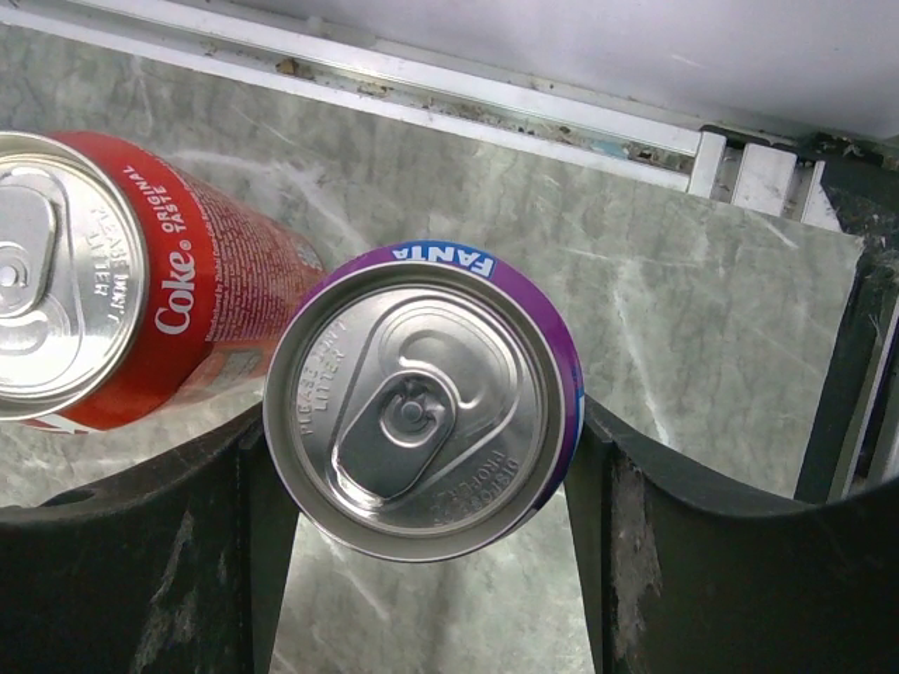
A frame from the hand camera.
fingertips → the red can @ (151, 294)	76 millimeters.
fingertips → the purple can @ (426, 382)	49 millimeters.
